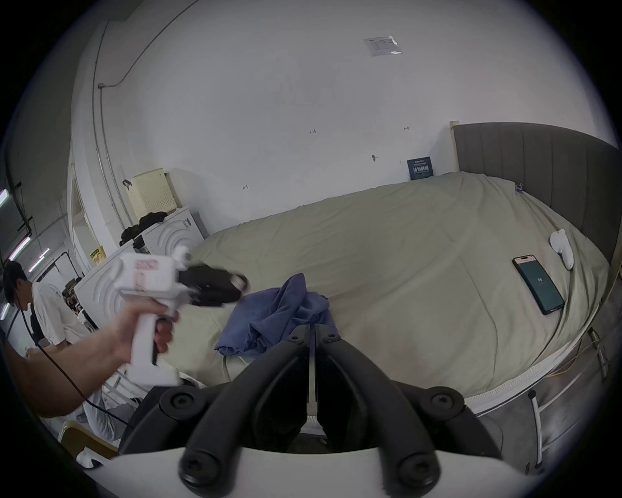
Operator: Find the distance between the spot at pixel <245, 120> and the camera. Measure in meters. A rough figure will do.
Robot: 1.08
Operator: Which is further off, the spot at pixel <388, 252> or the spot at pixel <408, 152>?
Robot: spot at pixel <408, 152>
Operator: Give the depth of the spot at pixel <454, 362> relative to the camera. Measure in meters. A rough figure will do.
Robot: 0.17
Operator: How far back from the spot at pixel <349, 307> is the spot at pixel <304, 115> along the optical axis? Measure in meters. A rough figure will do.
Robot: 0.67
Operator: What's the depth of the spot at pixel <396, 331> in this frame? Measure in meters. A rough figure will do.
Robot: 0.26
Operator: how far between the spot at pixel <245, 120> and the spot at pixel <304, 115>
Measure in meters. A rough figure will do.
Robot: 0.44
